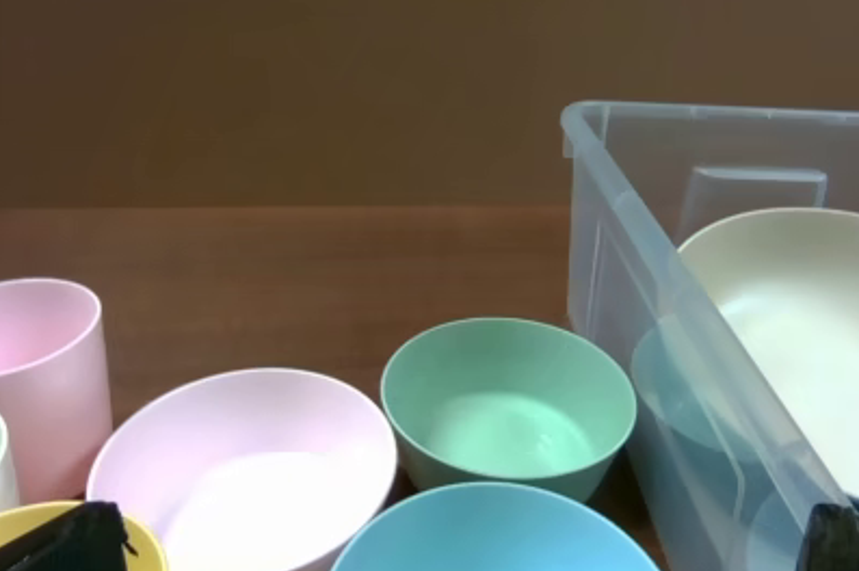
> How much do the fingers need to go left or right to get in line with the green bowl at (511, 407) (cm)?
Estimate: 2.4 cm right.
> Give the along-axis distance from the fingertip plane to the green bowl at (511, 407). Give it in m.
About 0.244 m along the axis.
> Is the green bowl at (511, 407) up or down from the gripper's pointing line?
Go down.
